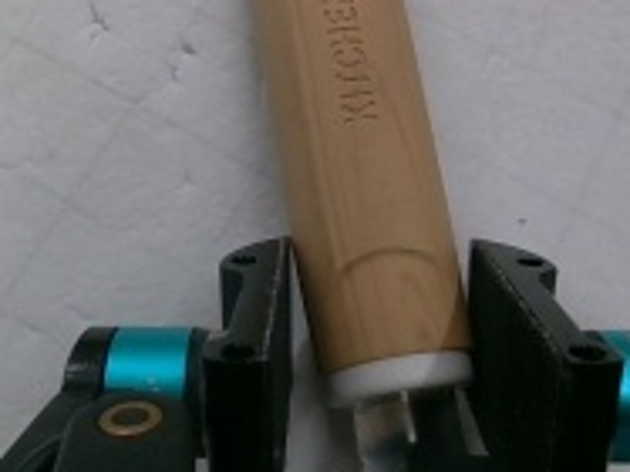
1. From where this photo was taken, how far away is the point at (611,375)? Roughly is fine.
67mm
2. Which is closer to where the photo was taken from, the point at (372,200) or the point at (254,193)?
The point at (372,200)
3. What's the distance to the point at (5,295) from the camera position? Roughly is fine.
110mm
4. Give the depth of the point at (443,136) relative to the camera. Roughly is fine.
123mm
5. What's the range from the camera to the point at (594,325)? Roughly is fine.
114mm
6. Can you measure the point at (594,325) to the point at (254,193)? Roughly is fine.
58mm
